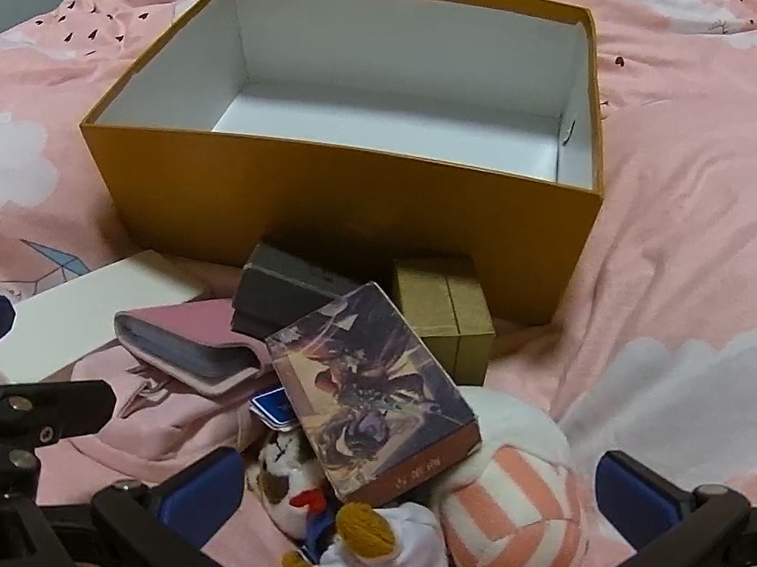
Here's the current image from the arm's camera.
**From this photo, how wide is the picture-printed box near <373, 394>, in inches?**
Roughly 2.4 in.

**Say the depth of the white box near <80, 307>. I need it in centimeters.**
Roughly 27.3 cm.

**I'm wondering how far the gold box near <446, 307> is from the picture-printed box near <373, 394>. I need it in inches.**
Roughly 2.7 in.

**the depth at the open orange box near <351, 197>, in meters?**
Roughly 0.280 m.

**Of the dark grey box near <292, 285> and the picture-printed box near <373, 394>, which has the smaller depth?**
The picture-printed box.

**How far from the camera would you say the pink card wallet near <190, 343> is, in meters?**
Roughly 0.244 m.

